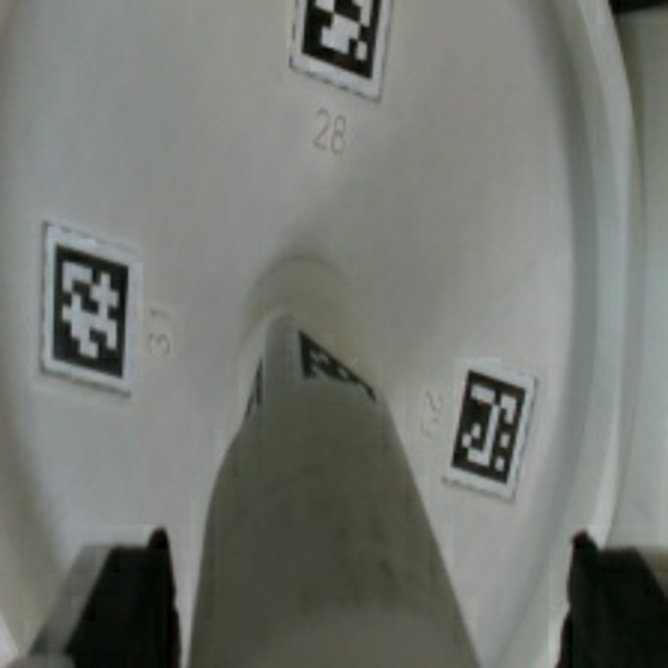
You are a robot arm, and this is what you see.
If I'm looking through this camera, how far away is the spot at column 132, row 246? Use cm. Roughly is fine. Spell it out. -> Fourteen centimetres.
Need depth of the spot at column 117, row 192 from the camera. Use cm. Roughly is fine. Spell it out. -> Thirteen centimetres.
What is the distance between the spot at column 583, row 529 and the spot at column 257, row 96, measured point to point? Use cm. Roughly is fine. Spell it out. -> Thirteen centimetres.
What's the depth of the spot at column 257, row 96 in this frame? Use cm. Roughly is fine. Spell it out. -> Thirteen centimetres.
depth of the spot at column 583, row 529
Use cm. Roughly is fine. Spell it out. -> Sixteen centimetres.
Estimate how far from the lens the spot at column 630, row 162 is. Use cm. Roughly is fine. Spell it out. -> Thirteen centimetres.
